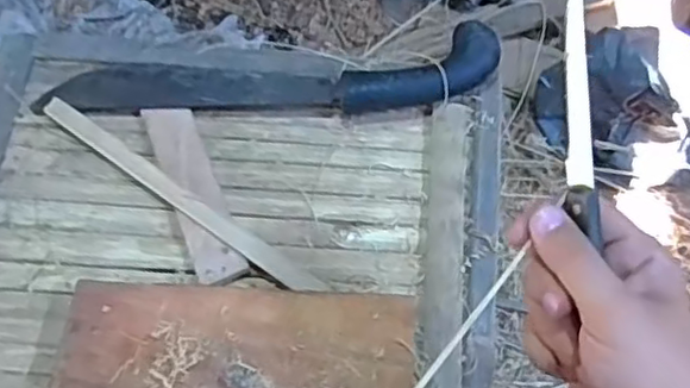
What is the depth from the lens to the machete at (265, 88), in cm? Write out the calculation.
Edge pixels: (34, 112), (501, 53)
True size across the view ≈ 37.7 cm
Size in the image = √((501 - 34)² + (112 - 53)²) = 471 px
Focal length ≈ 740 px
Depth = focal length × true size / size in the image = 740 × 37.7 / 471 = 59.2 cm
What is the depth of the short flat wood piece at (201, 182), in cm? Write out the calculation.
Edge pixels: (163, 109), (225, 283)
True size across the view ≈ 13.8 cm
Size in the image = √((225 - 163)² + (283 - 109)²) = 185 px
Depth = focal length × true size / size in the image = 740 × 13.8 / 185 = 55.2 cm
